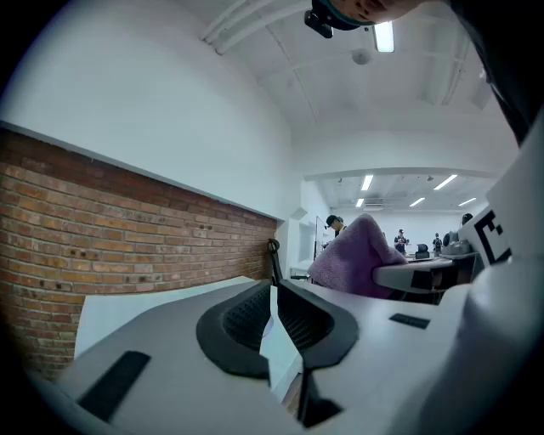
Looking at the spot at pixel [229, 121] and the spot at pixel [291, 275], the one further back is the spot at pixel [291, 275].
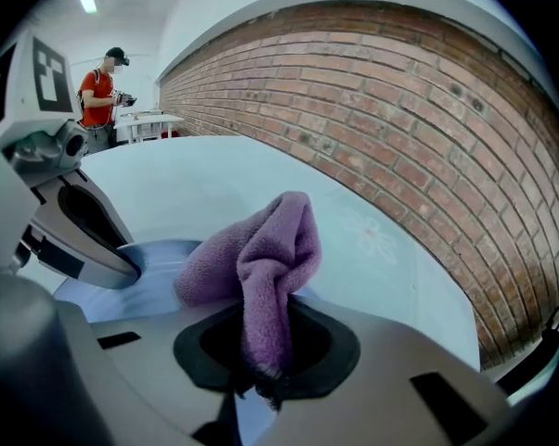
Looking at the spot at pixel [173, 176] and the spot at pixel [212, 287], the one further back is the spot at pixel [173, 176].
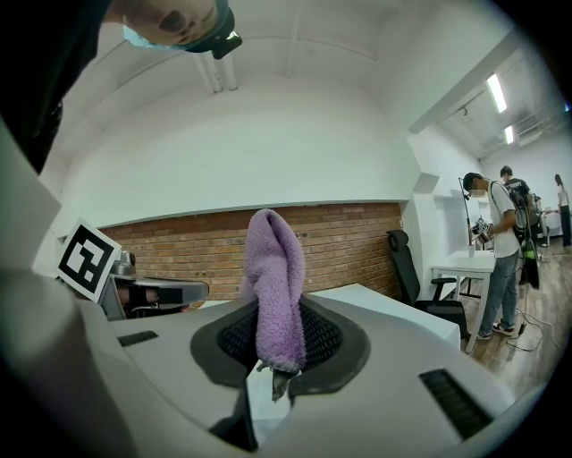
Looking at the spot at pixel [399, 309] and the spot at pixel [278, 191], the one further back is the spot at pixel [278, 191].
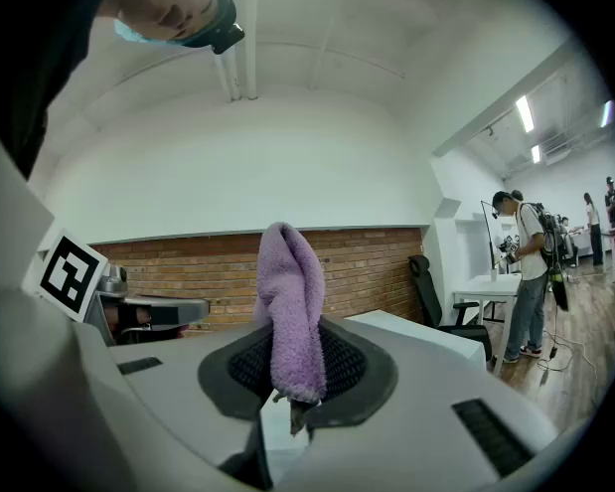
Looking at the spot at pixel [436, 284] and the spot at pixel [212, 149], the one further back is the spot at pixel [436, 284].
